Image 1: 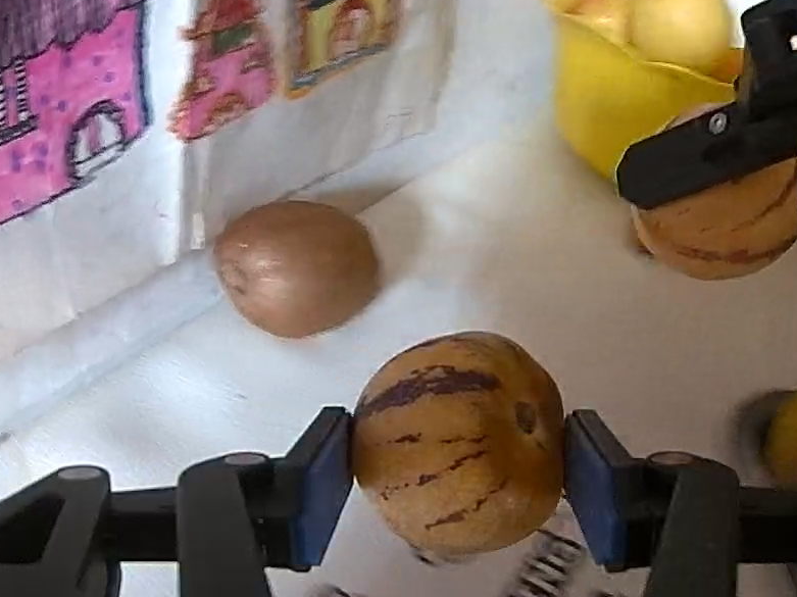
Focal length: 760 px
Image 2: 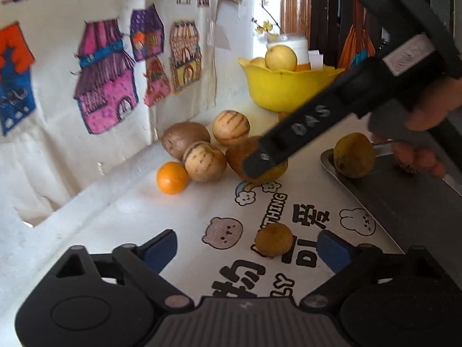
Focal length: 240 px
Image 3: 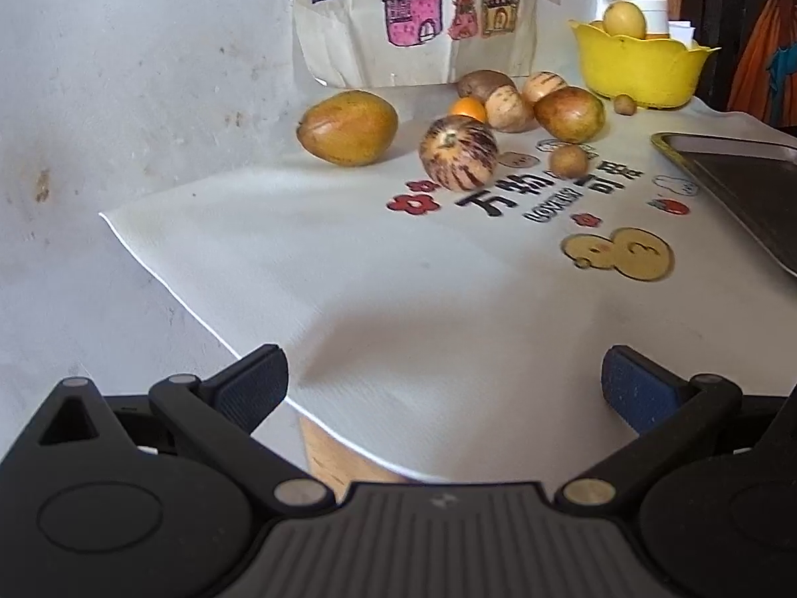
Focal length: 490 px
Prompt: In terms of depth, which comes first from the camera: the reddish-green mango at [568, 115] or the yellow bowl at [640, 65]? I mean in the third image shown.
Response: The reddish-green mango.

